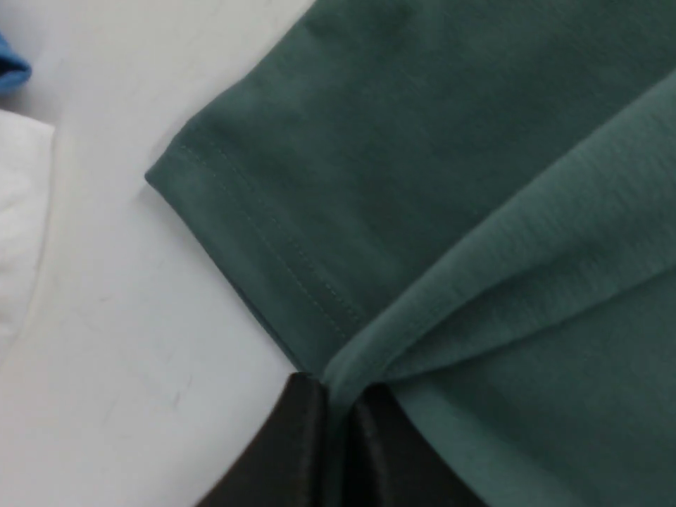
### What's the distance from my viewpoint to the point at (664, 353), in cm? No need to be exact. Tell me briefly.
14 centimetres or so.

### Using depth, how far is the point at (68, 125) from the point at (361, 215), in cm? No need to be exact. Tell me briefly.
Roughly 11 centimetres in a straight line.

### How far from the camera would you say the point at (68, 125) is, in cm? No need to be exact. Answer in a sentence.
It's 20 centimetres away.

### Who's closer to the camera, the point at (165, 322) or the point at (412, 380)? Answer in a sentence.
The closer one is the point at (412, 380).

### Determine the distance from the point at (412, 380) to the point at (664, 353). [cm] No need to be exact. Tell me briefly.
Estimated: 6 centimetres.

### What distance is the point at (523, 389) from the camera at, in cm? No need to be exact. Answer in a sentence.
It's roughly 15 centimetres from the lens.

